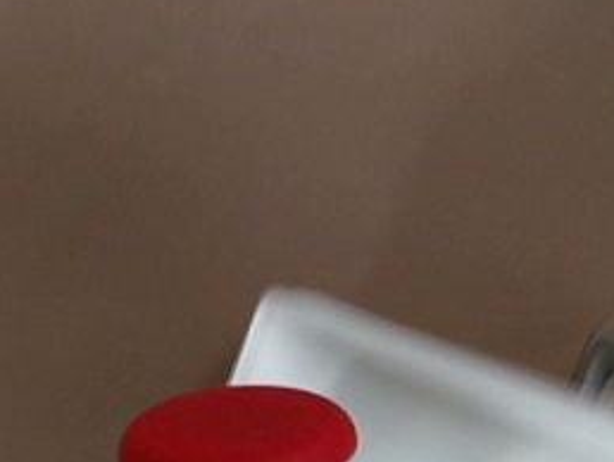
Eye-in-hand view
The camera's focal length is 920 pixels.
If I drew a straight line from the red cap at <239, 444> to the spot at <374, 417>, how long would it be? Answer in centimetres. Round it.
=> about 12 centimetres
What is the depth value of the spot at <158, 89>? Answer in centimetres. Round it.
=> about 36 centimetres
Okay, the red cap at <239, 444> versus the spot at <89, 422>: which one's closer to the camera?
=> the red cap at <239, 444>
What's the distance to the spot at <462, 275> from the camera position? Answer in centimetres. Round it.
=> about 38 centimetres
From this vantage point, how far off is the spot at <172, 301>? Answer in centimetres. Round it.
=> about 37 centimetres
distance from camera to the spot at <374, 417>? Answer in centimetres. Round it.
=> about 26 centimetres
